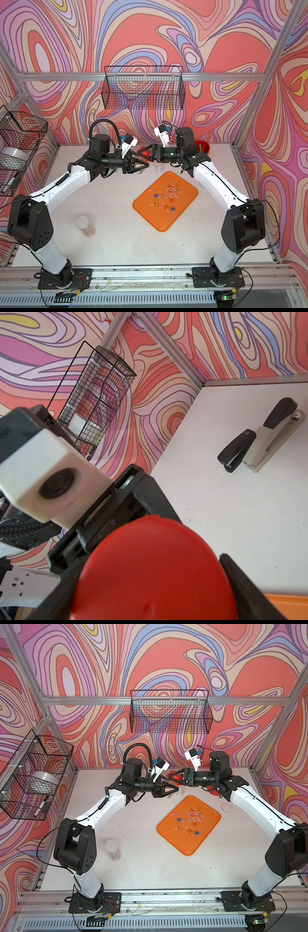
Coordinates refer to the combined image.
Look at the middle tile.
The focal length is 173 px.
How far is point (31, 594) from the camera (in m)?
0.374
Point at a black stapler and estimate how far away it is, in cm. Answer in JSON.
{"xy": [237, 450], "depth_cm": 41.2}
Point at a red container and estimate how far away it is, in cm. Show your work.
Location: (148, 571)
Edges: (83, 567), (222, 567)
Size in pixels = 222 - 83 = 139 px
True size ≈ 6.3 cm
Distance from the camera = focal length × true size / size in pixels = 173 × 6.3 / 139 = 7.8 cm
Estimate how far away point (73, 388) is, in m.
0.557
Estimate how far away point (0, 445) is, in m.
0.083
